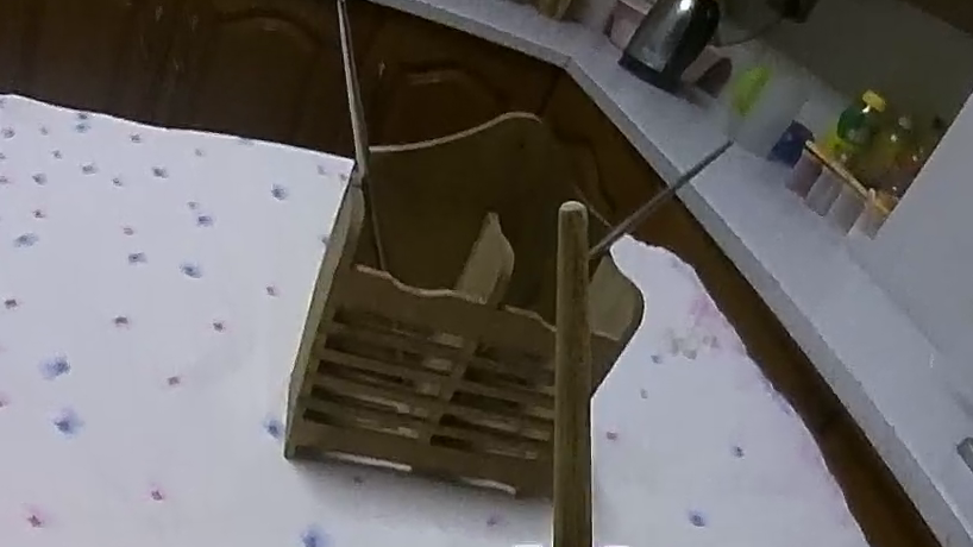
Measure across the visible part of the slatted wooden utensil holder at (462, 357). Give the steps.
Physical span ≈ 17.6 cm
Edge pixels: (417, 470), (448, 137)
Span in pixels = sqrt((448 - 417)^2 + (470 - 137)^2) = 334 px
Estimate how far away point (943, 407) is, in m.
0.757
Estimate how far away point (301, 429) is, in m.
0.353
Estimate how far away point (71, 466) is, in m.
0.284
